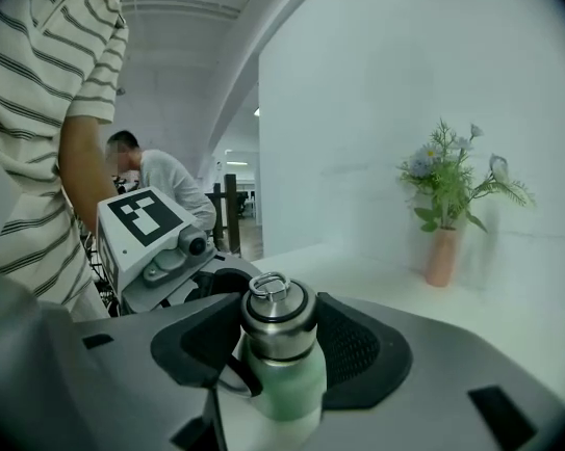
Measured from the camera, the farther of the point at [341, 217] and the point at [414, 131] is the point at [341, 217].
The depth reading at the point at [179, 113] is 245 cm.
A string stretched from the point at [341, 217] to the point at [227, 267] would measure 47 cm.
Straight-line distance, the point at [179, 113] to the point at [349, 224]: 384 cm.
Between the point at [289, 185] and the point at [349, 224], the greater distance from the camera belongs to the point at [289, 185].
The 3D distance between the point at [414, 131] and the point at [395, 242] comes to 30 cm.
